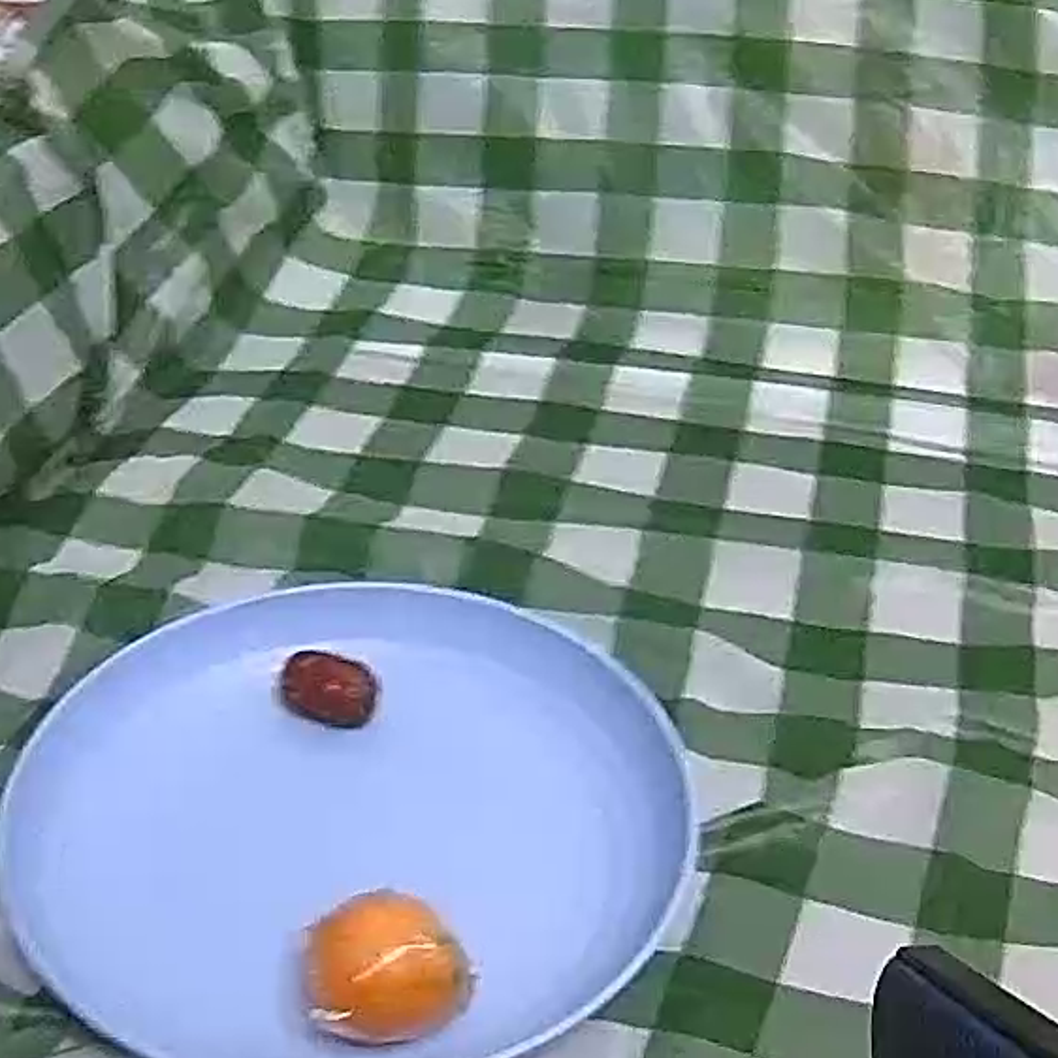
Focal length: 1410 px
For a two-finger grasp, how wide is the orange fruit at (x=386, y=970)?
Answer: That'd be about 0.038 metres.
what depth is the wrinkled green-and-white checked cloth at
Answer: About 0.626 metres from the camera.
distance from camera to the blue plate?
Answer: It's 0.410 metres away.
